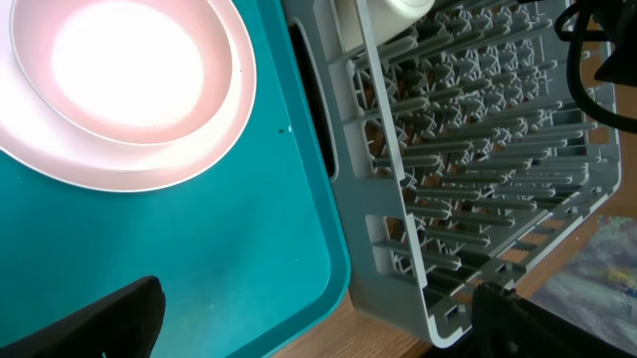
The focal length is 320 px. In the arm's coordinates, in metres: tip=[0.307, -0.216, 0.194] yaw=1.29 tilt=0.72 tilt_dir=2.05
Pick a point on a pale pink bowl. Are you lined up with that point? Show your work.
Pale pink bowl: pixel (34, 48)
Spot straight below the gripper: (186, 221)
Gap right in the picture ≈ -0.097 m
Gap up in the picture ≈ 0.119 m
Picture right, in the arm's axes = (cos(yaw), sin(yaw)) = (cos(1.29), sin(1.29)) = (0.277, 0.961)
Picture up, in the arm's axes = (-sin(yaw), cos(yaw)) = (-0.961, 0.277)
Move = gap right × picture right + gap up × picture up = -0.097 × (0.277, 0.961) + 0.119 × (-0.961, 0.277) = (-0.141, -0.060) m
New position = tip + move = (0.307, -0.216) + (-0.141, -0.060) = (0.166, -0.276) m
Distance to move = √((-0.141)² + (-0.060)²) = 0.153 m
Lined up (within 0.02 m)? 0.153 ≥ 0.02, so no
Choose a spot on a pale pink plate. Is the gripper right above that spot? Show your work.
Pale pink plate: pixel (98, 163)
Spot straight below the gripper: (186, 221)
Gap right in the picture ≈ -0.062 m
Gap up in the picture ≈ 0.045 m
Picture right, in the arm's axes = (cos(yaw), sin(yaw)) = (cos(1.29), sin(1.29)) = (0.277, 0.961)
Picture up, in the arm's axes = (-sin(yaw), cos(yaw)) = (-0.961, 0.277)
Move = gap right × picture right + gap up × picture up = -0.062 × (0.277, 0.961) + 0.045 × (-0.961, 0.277) = (-0.060, -0.047) m
New position = tip + move = (0.307, -0.216) + (-0.060, -0.047) = (0.247, -0.263) m
Distance to move = √((-0.060)² + (-0.047)²) = 0.076 m
Lined up (within 0.02 m)? 0.076 ≥ 0.02, so no
